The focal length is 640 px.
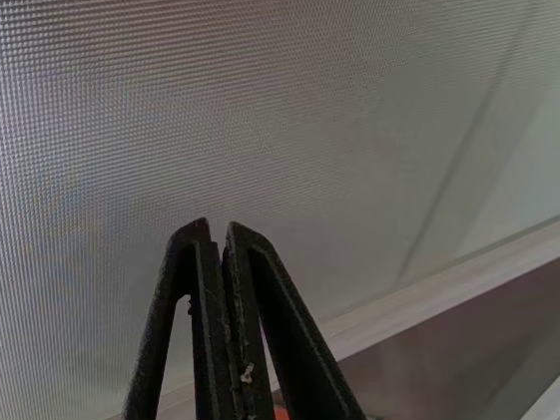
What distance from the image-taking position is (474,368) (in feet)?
2.152

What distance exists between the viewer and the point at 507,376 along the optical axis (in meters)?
0.662

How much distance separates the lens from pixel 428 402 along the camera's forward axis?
0.699m

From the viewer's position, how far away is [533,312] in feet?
1.967

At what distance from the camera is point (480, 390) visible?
68.1cm

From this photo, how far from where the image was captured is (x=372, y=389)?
0.683m
